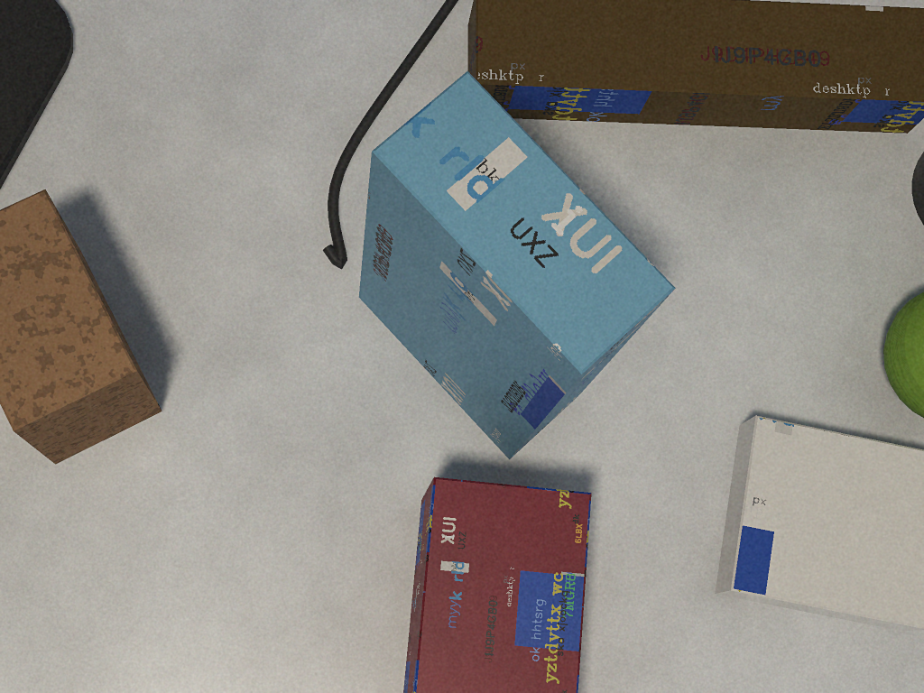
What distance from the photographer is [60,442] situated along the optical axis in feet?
1.854

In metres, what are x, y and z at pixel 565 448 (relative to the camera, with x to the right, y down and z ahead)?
(0.043, 0.043, 0.616)

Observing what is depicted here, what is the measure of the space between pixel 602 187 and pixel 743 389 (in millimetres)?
107

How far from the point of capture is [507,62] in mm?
611

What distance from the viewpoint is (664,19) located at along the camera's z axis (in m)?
0.621

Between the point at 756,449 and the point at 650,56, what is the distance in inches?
6.69

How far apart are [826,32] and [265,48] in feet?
0.793

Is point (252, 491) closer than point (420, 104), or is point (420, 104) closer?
point (252, 491)

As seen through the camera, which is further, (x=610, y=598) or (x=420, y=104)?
(x=420, y=104)

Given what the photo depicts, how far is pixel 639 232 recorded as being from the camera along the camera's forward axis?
64.0 centimetres

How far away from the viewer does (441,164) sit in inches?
17.68

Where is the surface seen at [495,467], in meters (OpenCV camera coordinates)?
(0.014, 0.051, 0.612)

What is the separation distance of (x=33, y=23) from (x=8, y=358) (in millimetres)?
179

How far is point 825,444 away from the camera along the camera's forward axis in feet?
1.967

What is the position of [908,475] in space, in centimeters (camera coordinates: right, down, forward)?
(18.2, 5.3, 60.0)

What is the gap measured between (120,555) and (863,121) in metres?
0.368

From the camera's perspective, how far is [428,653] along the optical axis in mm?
521

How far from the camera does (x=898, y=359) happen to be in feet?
1.974

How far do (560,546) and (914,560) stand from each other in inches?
6.25

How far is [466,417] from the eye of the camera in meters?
0.615
